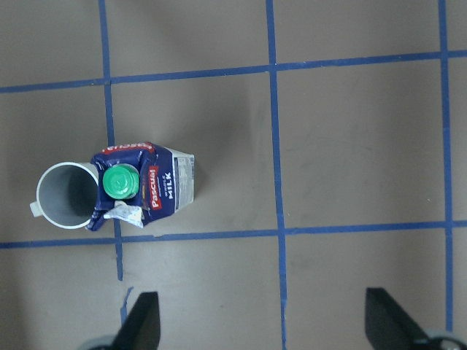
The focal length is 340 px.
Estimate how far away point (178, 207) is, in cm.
39.0
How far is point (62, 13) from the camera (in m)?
0.494
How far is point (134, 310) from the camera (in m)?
0.127
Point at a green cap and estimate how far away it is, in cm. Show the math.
Position in the image: (120, 180)
Endpoints: (103, 181), (139, 181)
Span in pixels = 139 − 103 = 36 px
Real span ≈ 3.1 cm
Depth = focal length × real span / span in pixels = 340 × 3.1 / 36 = 29.3 cm
